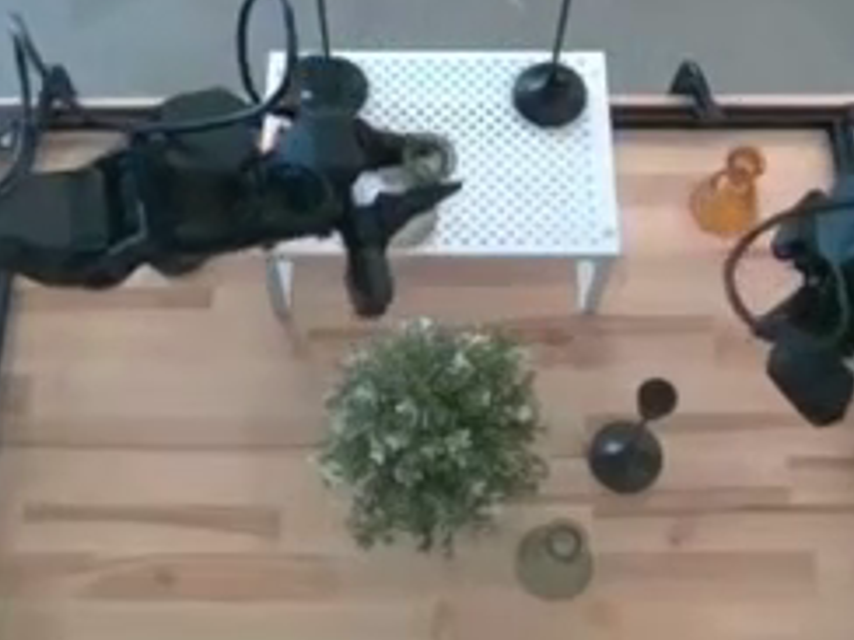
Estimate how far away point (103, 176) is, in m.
0.725
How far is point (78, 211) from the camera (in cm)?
70.9
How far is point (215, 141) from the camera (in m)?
0.661
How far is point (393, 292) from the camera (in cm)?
72.6
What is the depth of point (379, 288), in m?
0.722
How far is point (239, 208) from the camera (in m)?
0.730
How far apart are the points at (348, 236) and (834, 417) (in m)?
0.346
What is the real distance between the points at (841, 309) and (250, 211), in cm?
40.6
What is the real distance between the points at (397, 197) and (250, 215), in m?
0.102
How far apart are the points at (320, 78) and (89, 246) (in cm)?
19.5
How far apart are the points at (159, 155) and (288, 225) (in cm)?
11.9
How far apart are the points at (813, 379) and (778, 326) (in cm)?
9.7
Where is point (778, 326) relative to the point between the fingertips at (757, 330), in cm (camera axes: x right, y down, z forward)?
0.4, -0.5, -3.8
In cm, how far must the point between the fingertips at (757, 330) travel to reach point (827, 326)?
8.8
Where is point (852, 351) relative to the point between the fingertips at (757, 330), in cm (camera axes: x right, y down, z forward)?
3.9, 1.0, -8.5
